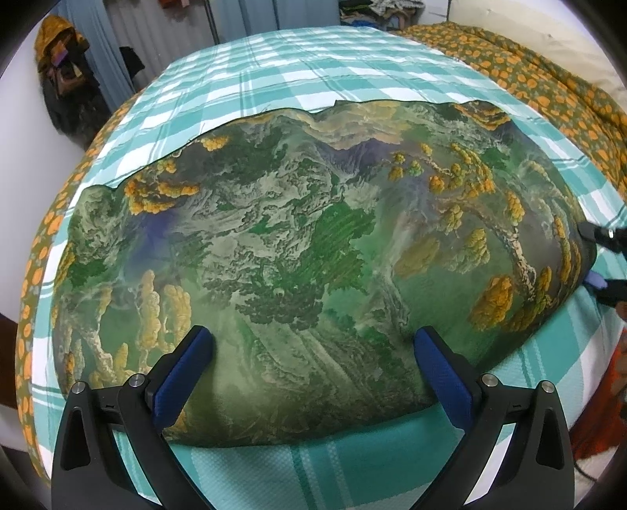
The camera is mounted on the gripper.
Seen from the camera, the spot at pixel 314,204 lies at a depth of 143 mm.
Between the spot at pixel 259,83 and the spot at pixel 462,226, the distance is 523 mm.
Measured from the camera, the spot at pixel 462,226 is 121 mm away.
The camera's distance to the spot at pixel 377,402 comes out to 100 mm.
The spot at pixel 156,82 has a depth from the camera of 667 mm.
